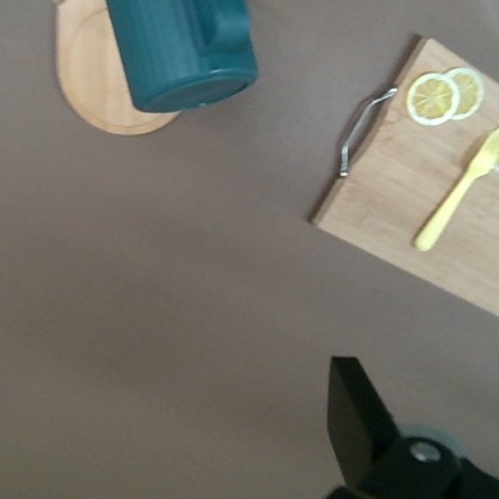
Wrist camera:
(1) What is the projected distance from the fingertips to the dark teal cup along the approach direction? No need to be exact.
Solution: 14 cm
